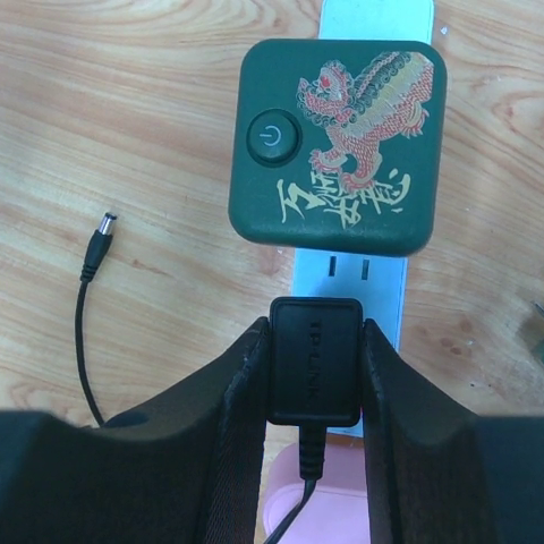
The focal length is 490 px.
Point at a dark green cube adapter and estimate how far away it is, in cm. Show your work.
Pixel: (339, 125)
Opposite edges: (328, 249), (346, 41)
Size in pixels = √((346 − 328)² + (249 − 41)²) = 209 px
Real size ≈ 5.5 cm
Depth = focal length × real size ÷ size in pixels = 490 × 5.5 ÷ 209 = 12.9 cm
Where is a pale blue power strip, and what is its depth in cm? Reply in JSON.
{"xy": [366, 278], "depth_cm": 18.7}
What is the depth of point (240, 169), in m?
0.132
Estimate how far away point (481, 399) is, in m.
0.207
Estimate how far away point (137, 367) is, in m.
0.231
